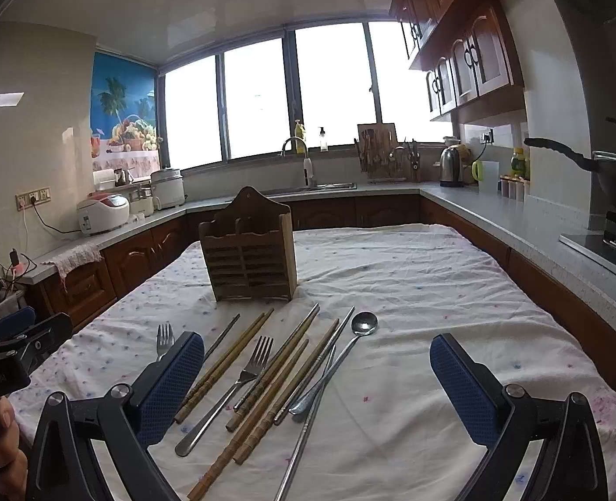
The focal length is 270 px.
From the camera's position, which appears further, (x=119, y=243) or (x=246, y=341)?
(x=119, y=243)

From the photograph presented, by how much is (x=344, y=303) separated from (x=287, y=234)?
0.140 m

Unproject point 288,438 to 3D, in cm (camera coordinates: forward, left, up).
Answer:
(19.1, 1.8, -16.1)

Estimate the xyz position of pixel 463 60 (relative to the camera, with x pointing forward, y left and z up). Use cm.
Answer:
(94.7, -78.2, 97.4)

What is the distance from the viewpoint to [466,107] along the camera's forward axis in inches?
45.81

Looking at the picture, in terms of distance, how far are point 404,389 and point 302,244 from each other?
52.3 centimetres

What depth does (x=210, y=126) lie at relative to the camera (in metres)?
2.153

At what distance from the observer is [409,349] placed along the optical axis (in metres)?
0.283

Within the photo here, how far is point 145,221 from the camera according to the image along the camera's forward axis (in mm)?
1356

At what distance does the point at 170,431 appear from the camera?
0.627 feet

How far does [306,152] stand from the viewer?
1.809m

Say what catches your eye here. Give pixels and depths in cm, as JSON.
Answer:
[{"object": "fork", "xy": [231, 392], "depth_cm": 24.8}, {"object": "spoon", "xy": [341, 353], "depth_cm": 29.9}]

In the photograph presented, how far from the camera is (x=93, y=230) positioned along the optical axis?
1170mm

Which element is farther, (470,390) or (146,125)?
(146,125)

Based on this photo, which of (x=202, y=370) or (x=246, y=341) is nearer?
(x=202, y=370)

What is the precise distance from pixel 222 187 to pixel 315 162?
32.57 inches

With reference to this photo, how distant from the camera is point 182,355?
0.270 ft

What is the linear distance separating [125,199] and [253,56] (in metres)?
1.637
